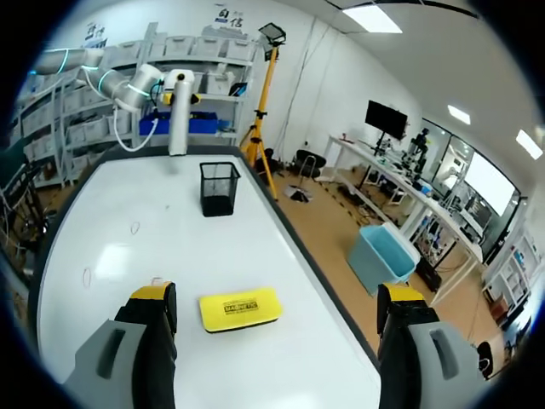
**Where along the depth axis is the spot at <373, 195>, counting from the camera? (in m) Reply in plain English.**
Relative to the camera, the spot at <373, 195> sits at a depth of 2.90 m.

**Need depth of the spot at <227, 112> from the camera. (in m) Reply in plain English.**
The spot at <227, 112> is at a depth of 2.00 m.

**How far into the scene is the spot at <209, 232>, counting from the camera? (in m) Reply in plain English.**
Seen from the camera, the spot at <209, 232> lies at a depth of 0.34 m.

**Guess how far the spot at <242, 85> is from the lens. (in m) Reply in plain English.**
The camera sees the spot at <242, 85> at a depth of 1.55 m.

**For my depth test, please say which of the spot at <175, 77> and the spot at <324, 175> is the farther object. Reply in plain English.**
As for the spot at <175, 77> and the spot at <324, 175>, the farther away is the spot at <324, 175>.

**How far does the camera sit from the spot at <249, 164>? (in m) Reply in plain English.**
Measured from the camera, the spot at <249, 164> is 0.66 m away.

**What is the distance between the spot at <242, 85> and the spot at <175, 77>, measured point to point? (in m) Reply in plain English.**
The spot at <175, 77> lies at a distance from the spot at <242, 85> of about 1.54 m.

